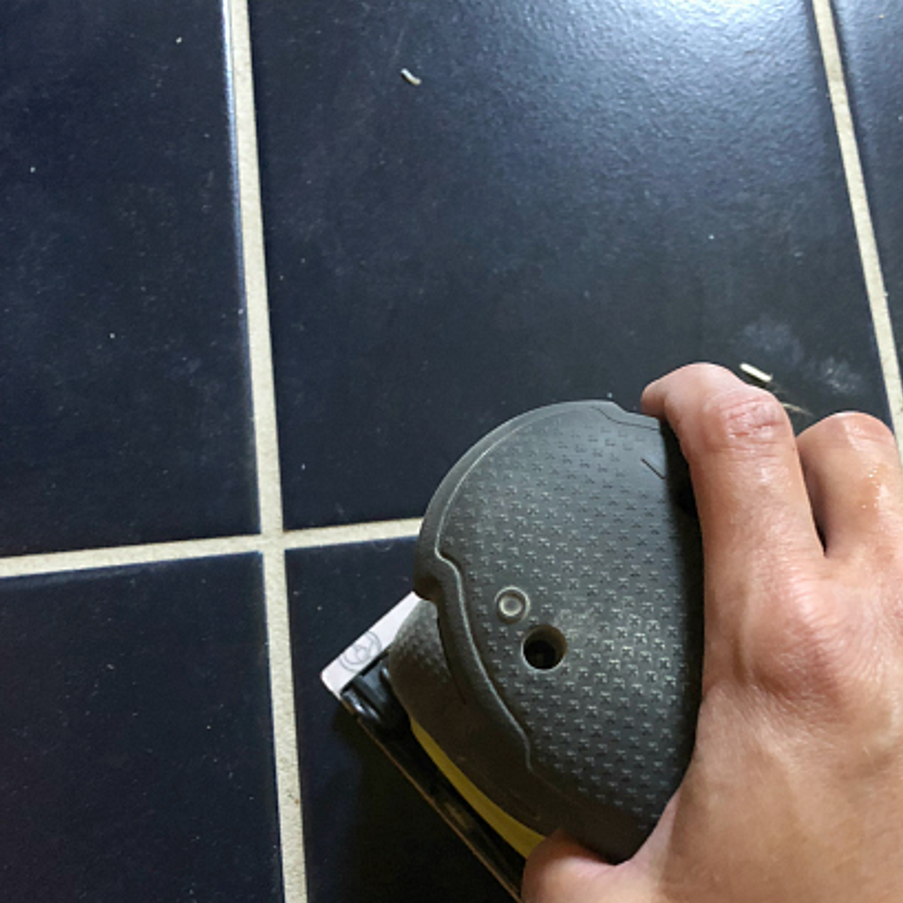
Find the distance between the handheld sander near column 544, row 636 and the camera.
35.1 centimetres from the camera.

